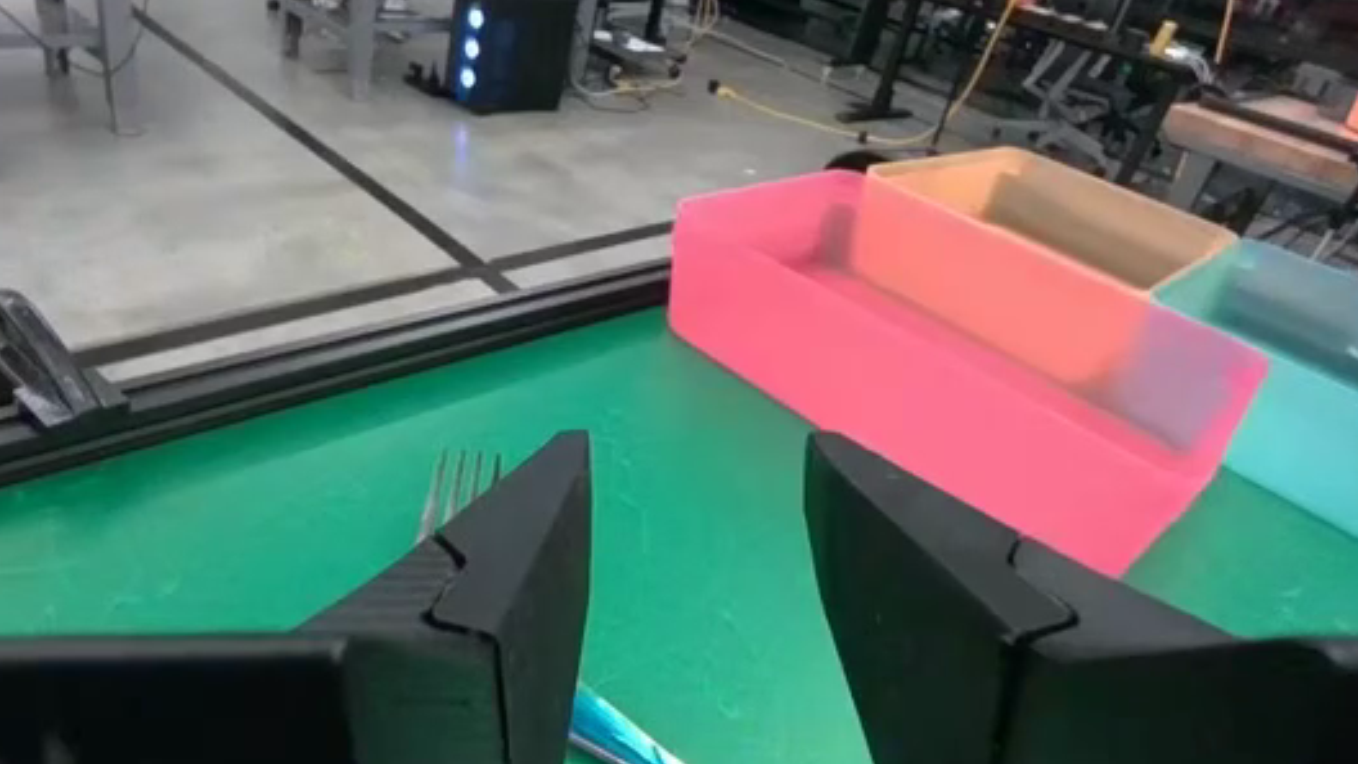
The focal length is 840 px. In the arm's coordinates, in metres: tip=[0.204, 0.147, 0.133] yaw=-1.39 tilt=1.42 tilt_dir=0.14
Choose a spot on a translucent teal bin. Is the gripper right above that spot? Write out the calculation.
Translucent teal bin: at (1338, 433)
Going straight down, the gripper lands: below the picture
Error right in the picture ≈ 0.362 m
Error up in the picture ≈ 0.236 m
Picture right, in the arm's axes = (cos(yaw), sin(yaw)) = (cos(-1.39), sin(-1.39)) = (0.180, -0.984)
Picture up, in the arm's axes = (-sin(yaw), cos(yaw)) = (0.984, 0.180)
Move = error right · picture right + error up · picture up = 0.362 · (0.180, -0.984) + 0.236 · (0.984, 0.180) = (0.297, -0.314) m
Target = tip + move = (0.204, 0.147) + (0.297, -0.314) = (0.501, -0.167) m
Length of the move = √(0.297² + (-0.314)²) = 0.432 m
Lined up (within 0.02 m)? 0.432 ≥ 0.02, so no
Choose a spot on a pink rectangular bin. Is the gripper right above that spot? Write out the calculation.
Pink rectangular bin: at (1081, 459)
Going straight down, the gripper lands: below the picture
Error right in the picture ≈ 0.180 m
Error up in the picture ≈ 0.156 m
Picture right, in the arm's axes = (cos(yaw), sin(yaw)) = (cos(-1.39), sin(-1.39)) = (0.180, -0.984)
Picture up, in the arm's axes = (-sin(yaw), cos(yaw)) = (0.984, 0.180)
Move = error right · picture right + error up · picture up = 0.180 · (0.180, -0.984) + 0.156 · (0.984, 0.180) = (0.186, -0.149) m
Target = tip + move = (0.204, 0.147) + (0.186, -0.149) = (0.390, -0.002) m
Length of the move = √(0.186² + (-0.149)²) = 0.238 m
Lined up (within 0.02 m)? 0.238 ≥ 0.02, so no
